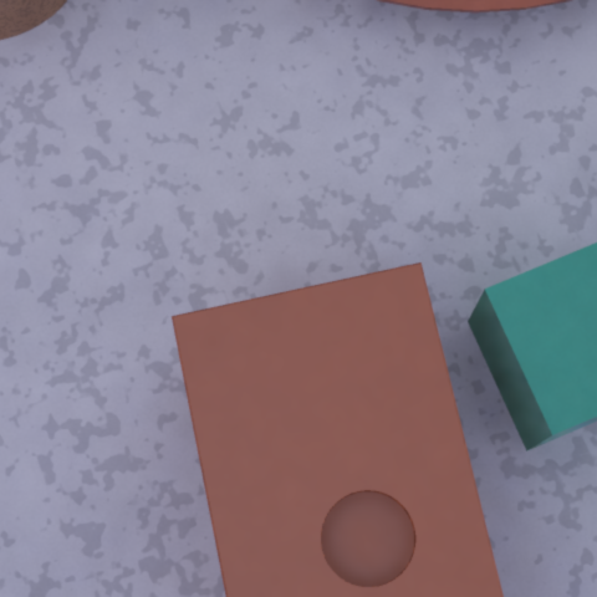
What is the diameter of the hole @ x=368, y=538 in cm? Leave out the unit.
2.2
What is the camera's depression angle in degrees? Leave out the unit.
77
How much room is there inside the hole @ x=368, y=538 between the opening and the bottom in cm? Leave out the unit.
0.5
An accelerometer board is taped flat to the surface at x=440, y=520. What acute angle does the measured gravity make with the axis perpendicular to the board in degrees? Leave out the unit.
0
